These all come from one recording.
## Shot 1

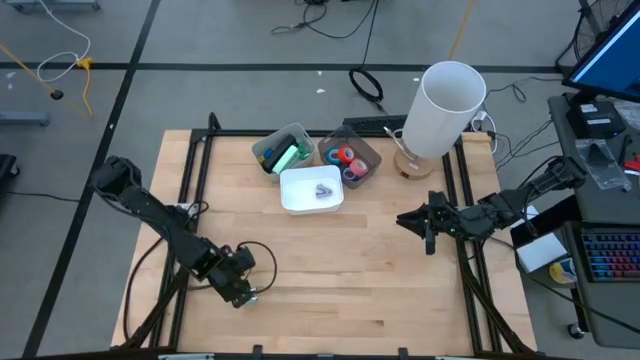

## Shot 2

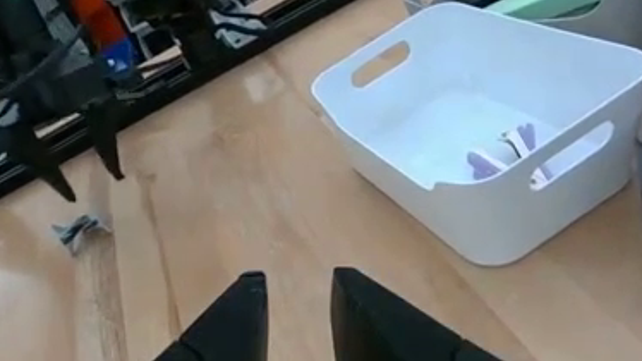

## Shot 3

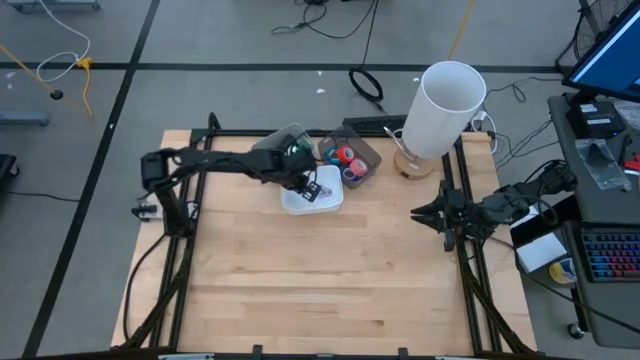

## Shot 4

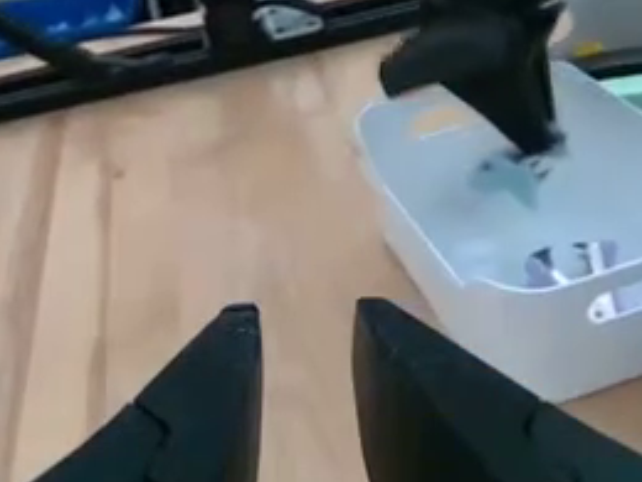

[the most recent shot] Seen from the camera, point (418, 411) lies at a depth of 8 cm.
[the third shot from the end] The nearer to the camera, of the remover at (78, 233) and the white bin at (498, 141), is the white bin.
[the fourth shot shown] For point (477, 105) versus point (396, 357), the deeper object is point (477, 105).
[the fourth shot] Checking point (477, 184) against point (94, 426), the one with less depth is point (94, 426).
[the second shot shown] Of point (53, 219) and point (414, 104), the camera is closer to point (414, 104).
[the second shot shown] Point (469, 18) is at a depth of 45 cm.
